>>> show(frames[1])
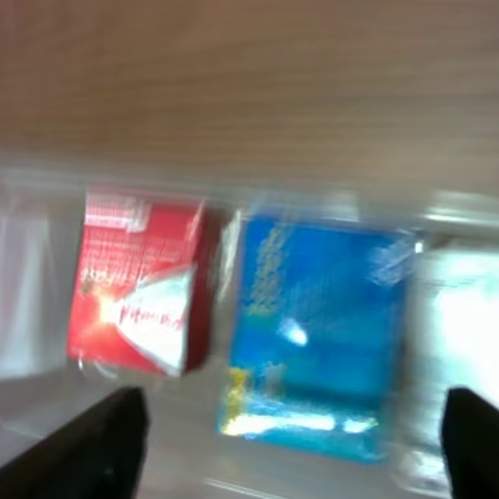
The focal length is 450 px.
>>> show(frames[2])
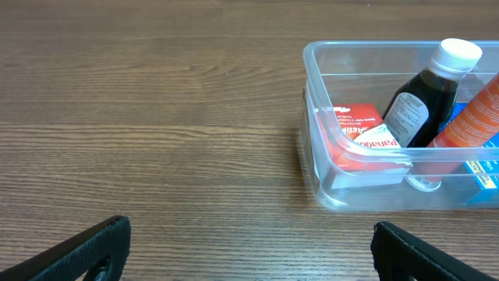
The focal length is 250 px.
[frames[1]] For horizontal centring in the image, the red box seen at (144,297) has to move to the right.
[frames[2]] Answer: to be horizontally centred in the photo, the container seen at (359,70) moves left.
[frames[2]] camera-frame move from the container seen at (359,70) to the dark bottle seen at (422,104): 4.5 centimetres to the right, 3.8 centimetres down and 2.8 centimetres back
